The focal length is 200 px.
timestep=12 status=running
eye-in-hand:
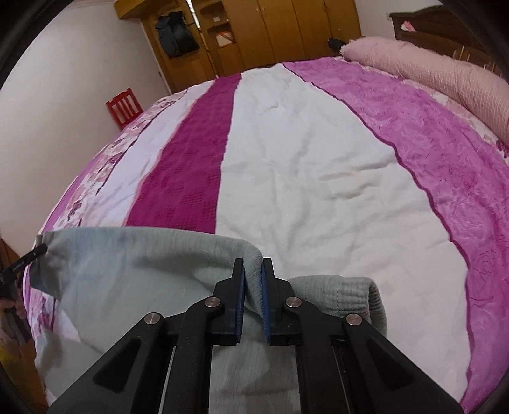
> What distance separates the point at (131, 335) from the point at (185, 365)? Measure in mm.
Roughly 25 millimeters.
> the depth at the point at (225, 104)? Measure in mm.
Roughly 559 millimeters.
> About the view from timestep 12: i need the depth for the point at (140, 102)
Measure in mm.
Roughly 2110 millimeters.
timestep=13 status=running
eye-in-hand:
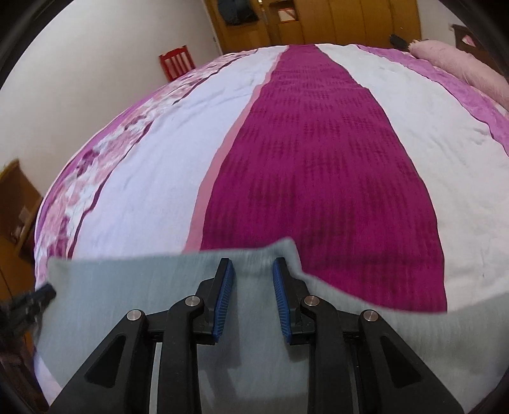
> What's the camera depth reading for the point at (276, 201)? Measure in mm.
Roughly 137 millimeters.
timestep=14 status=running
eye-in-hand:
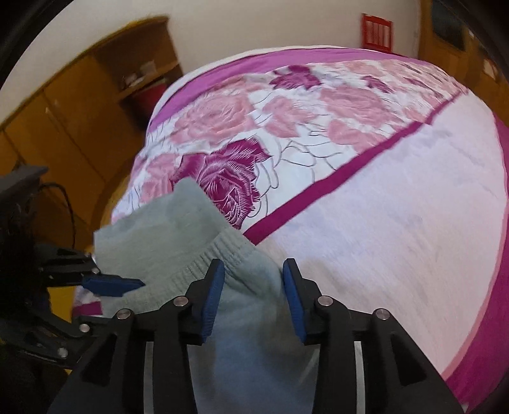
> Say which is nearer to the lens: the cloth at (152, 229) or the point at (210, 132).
The cloth at (152, 229).
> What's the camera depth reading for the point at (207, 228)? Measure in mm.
Roughly 161 millimeters.
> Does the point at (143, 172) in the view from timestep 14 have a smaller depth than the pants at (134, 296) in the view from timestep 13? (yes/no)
No.
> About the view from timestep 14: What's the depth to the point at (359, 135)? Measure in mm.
Roughly 189 millimeters.
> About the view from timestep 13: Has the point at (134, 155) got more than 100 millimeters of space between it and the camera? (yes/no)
Yes.
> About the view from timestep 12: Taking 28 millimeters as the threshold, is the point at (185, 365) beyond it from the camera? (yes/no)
Yes.
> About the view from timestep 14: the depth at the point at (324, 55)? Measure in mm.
Roughly 379 millimeters.
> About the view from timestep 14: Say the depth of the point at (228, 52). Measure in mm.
Roughly 1061 millimeters.
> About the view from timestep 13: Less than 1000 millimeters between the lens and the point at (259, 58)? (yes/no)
Yes.
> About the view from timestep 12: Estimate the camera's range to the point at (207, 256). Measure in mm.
Roughly 145 millimeters.
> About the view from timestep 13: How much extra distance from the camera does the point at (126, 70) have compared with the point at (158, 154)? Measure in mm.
Roughly 972 millimeters.
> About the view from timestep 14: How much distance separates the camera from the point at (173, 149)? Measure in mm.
Roughly 235 millimeters.
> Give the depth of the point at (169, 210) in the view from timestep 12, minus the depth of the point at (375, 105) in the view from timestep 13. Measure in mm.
82 millimeters.
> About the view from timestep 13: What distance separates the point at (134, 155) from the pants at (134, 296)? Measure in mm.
Roughly 235 millimeters.
